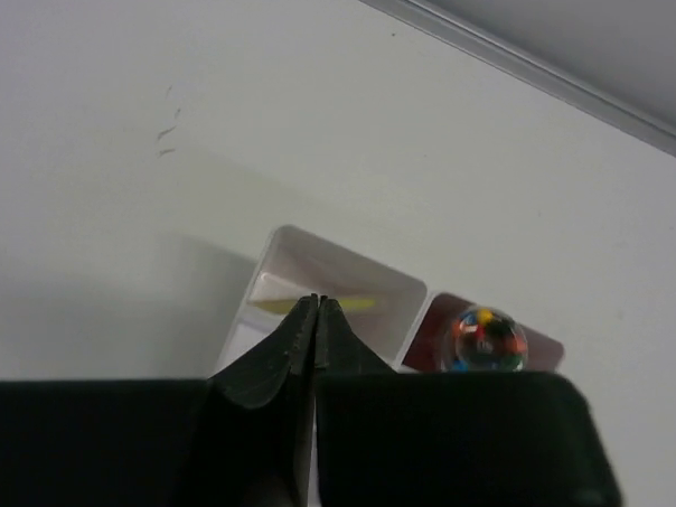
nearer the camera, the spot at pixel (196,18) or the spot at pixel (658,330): spot at pixel (196,18)
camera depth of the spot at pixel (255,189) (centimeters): 37.6
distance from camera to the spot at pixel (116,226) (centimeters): 34.0
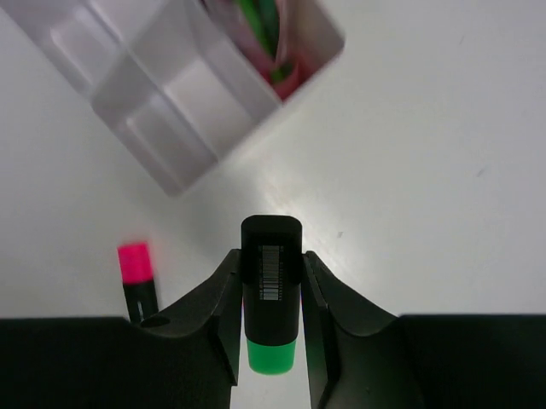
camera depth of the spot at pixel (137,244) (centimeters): 30.7
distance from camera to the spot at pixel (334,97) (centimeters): 32.0
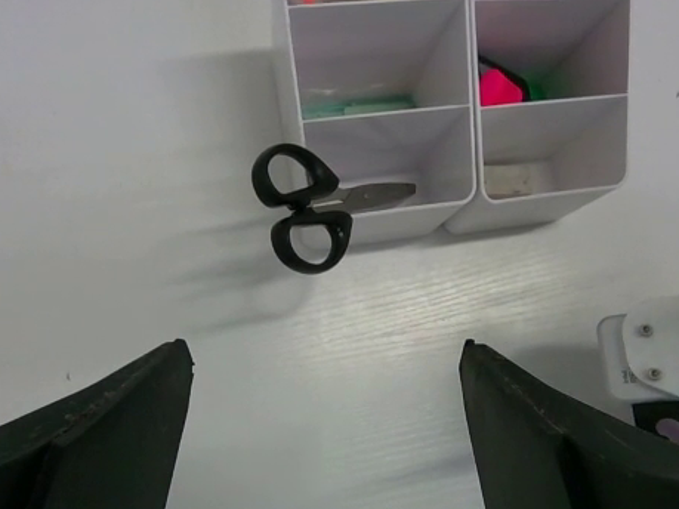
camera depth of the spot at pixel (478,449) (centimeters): 13.0
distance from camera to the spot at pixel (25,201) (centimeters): 36.0
